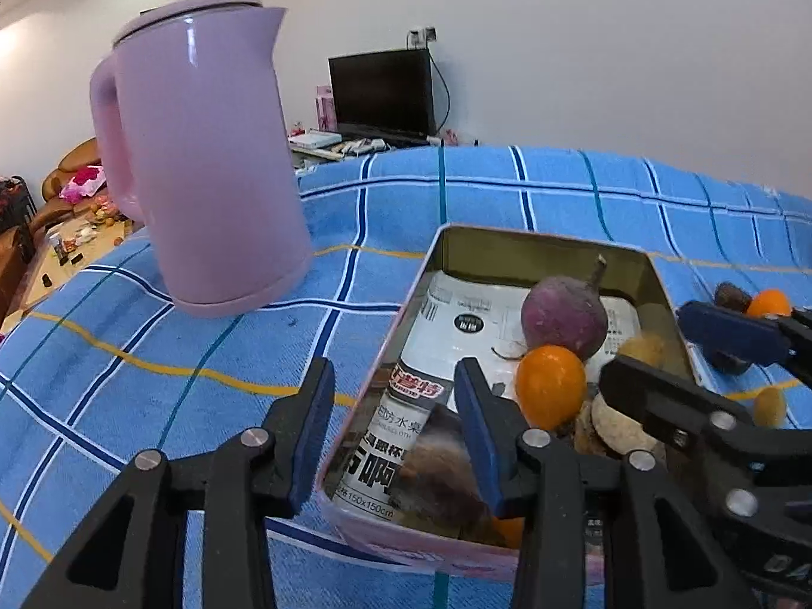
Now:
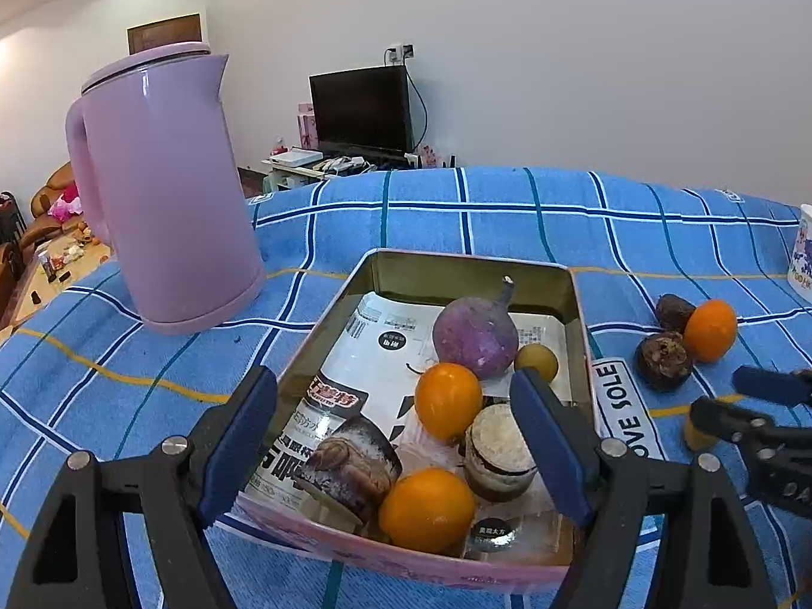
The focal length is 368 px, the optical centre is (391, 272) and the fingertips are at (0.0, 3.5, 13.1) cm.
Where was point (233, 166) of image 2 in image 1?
[284, 132]
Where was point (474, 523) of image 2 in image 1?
[585, 515]
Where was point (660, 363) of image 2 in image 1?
[729, 349]
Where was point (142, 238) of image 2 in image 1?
[179, 208]
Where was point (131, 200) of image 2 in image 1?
[170, 166]
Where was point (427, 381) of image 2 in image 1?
[530, 365]
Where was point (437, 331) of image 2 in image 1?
[529, 312]
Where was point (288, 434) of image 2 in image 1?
[372, 432]
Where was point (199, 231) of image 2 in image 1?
[248, 200]
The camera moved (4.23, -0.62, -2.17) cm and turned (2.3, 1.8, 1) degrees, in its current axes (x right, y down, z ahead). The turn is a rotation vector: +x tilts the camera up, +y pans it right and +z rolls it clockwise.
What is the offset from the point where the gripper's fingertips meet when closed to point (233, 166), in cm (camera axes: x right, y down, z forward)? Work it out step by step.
In image 1: (284, 132)
Lens distortion: too large to triangulate
Depth ≈ 29.0 cm
Right of the camera ≈ -13.8 cm
Down from the camera ≈ -9.3 cm
Offset = (right, down, depth) − fingertips = (-13.8, -9.3, 29.0) − (0.0, 3.5, 13.1) = (-13.8, -12.8, 15.9) cm
Is that point where the fingertips would close? no
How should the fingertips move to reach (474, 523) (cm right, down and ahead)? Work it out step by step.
In image 1: (585, 515)
Lens distortion: too large to triangulate
Depth ≈ 13.7 cm
Right of the camera ≈ 3.8 cm
Down from the camera ≈ 11.5 cm
Offset = (right, down, depth) − fingertips = (3.8, 11.5, 13.7) − (0.0, 3.5, 13.1) = (3.8, 8.0, 0.6) cm
Is that point where the fingertips would close? no
